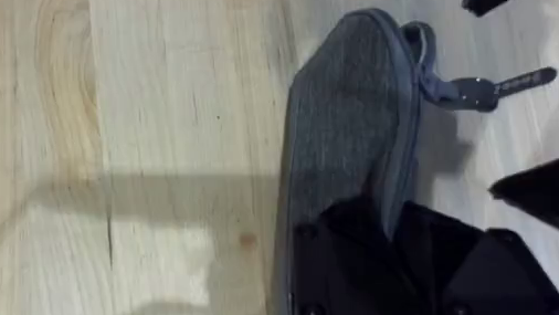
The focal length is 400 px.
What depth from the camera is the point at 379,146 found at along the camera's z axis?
189mm

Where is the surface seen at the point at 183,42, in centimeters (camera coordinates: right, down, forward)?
(-6.5, -7.8, 27.9)

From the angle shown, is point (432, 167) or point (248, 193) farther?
point (432, 167)

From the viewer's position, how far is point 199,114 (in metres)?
0.271

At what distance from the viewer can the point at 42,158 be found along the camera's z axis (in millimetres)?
250

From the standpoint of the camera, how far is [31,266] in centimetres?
23.7

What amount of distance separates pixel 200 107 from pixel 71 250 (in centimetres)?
11.9

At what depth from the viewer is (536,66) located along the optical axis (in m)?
0.325

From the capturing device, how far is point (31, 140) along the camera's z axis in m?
0.251

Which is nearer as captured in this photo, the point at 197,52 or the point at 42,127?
the point at 42,127

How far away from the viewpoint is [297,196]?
214 mm

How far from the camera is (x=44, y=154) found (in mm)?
250

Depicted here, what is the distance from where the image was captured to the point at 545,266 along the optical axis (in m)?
0.293

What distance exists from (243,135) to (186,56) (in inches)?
2.60

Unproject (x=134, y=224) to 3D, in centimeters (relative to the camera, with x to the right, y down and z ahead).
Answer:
(-9.1, 4.2, 25.1)

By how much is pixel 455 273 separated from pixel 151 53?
22.8 centimetres

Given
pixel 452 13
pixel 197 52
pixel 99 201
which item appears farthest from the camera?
pixel 452 13

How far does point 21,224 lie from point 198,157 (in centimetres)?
11.2

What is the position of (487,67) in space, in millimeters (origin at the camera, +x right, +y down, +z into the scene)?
(163, -70, 317)

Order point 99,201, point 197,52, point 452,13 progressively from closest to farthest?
1. point 99,201
2. point 197,52
3. point 452,13

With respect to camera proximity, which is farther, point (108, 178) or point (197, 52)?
point (197, 52)

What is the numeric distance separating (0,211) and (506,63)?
371 millimetres

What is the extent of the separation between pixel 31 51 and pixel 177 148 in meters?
0.110
